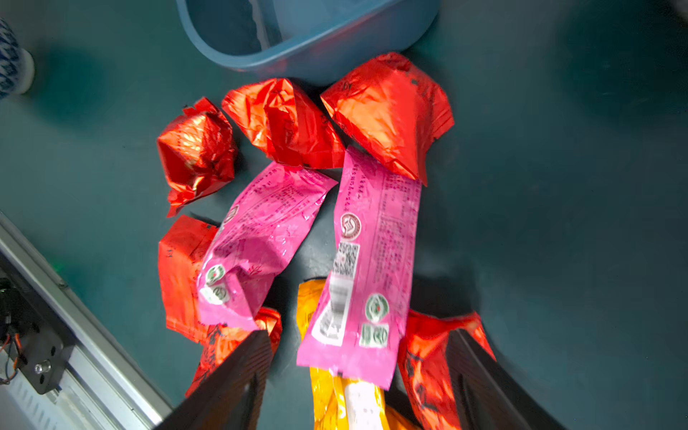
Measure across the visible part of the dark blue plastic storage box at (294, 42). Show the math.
True size ≈ 13.8 cm
Edge pixels: (192, 42), (413, 42)
Size in the image = 413 − 192 = 221 px
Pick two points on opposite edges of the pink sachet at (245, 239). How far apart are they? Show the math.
True size ≈ 5.4 cm
Edge pixels: (221, 226), (288, 262)
Size in the image = √((288 − 221)² + (262 − 226)²) = 76 px
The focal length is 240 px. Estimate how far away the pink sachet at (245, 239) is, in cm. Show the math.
Distance = focal length × true size ÷ size in the image = 240 × 5.4 ÷ 76 = 17.1 cm
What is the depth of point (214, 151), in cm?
18.7
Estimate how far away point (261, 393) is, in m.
0.089
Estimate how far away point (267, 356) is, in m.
0.096
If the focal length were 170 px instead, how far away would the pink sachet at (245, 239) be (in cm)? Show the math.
Distance = focal length × true size ÷ size in the image = 170 × 5.4 ÷ 76 = 12.1 cm
